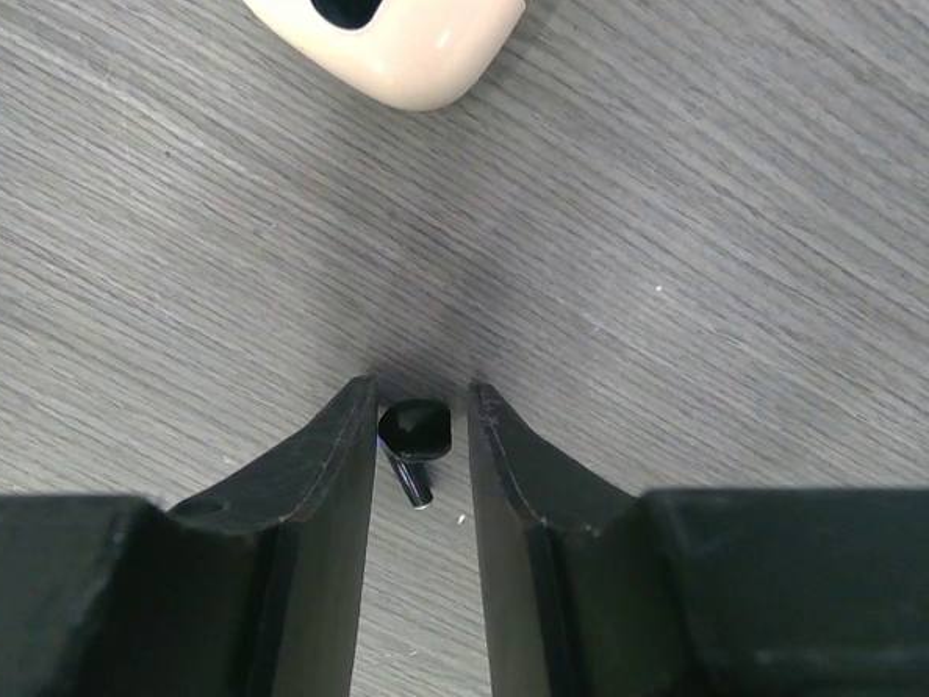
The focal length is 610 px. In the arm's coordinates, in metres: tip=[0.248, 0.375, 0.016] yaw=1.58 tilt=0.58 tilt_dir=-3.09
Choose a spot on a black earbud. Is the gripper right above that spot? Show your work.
Black earbud: at (416, 435)
Where the gripper would land: (419, 394)
Offset right in the image ≈ -0.001 m
Offset up in the image ≈ -0.009 m
Image right, in the arm's axes = (cos(yaw), sin(yaw)) = (cos(1.58), sin(1.58)) = (-0.009, 1.000)
Image up, in the arm's axes = (-sin(yaw), cos(yaw)) = (-1.000, -0.009)
Move = offset right * image right + offset up * image up = -0.001 * (-0.009, 1.000) + (-0.009) * (-1.000, -0.009) = (0.009, -0.001) m
Target = tip + move = (0.248, 0.375) + (0.009, -0.001) = (0.257, 0.374) m
Length of the move = sqrt(0.009^2 + (-0.001)^2) = 0.009 m
Lined up (within 0.02 m)? 0.009 < 0.02, so yes
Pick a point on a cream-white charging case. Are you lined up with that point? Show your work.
Cream-white charging case: at (408, 24)
Where the gripper would land: (419, 394)
Offset right in the image ≈ -0.001 m
Offset up in the image ≈ 0.078 m
Image right, in the arm's axes = (cos(yaw), sin(yaw)) = (cos(1.58), sin(1.58)) = (-0.009, 1.000)
Image up, in the arm's axes = (-sin(yaw), cos(yaw)) = (-1.000, -0.009)
Move = offset right * image right + offset up * image up = -0.001 * (-0.009, 1.000) + 0.078 * (-1.000, -0.009) = (-0.078, -0.002) m
Target = tip + move = (0.248, 0.375) + (-0.078, -0.002) = (0.170, 0.373) m
Length of the move = sqrt((-0.078)^2 + (-0.002)^2) = 0.078 m
Lined up (within 0.02 m)? 0.078 >= 0.02, so no
